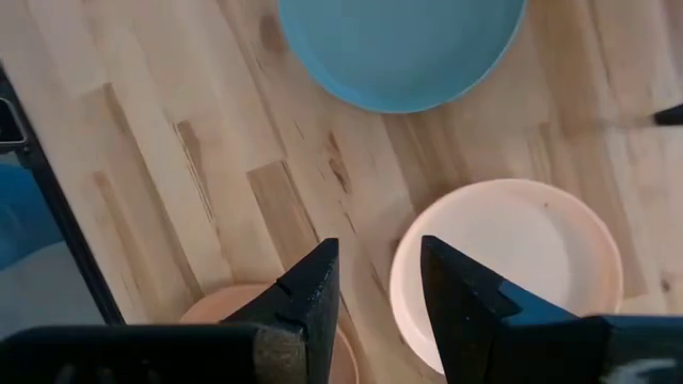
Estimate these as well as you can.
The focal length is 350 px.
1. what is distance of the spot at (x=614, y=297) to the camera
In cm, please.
about 29.6 centimeters
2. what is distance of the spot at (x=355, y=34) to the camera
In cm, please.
about 28.5 centimeters
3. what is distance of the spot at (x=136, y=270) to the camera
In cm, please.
about 34.4 centimeters
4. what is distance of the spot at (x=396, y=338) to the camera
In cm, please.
about 32.7 centimeters
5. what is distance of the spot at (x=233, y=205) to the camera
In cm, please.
about 32.2 centimeters
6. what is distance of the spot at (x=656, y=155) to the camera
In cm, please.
about 27.7 centimeters
